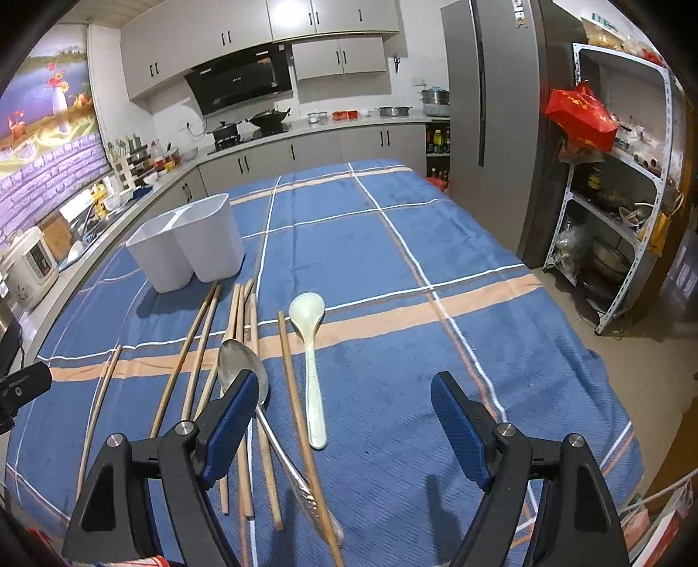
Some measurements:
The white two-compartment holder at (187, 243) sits 0.278 metres from the camera.
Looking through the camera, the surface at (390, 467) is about 0.149 metres away.
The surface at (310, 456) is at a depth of 0.159 metres.
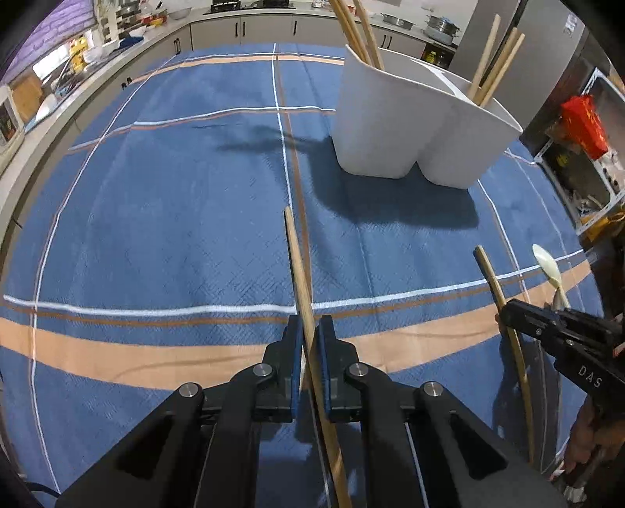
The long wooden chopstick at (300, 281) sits 0.139 metres from the camera.
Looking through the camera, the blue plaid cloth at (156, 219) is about 0.145 metres away.
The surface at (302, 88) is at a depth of 0.246 metres.
